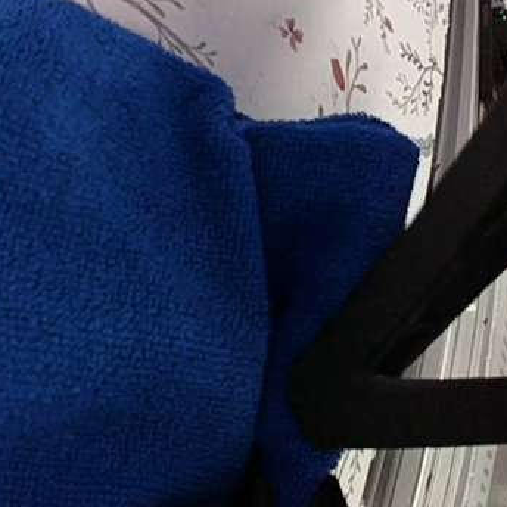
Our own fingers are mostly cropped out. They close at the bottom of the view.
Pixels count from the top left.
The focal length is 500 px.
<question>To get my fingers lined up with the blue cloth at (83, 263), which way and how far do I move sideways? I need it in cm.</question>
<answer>Left: 3.1 centimetres</answer>
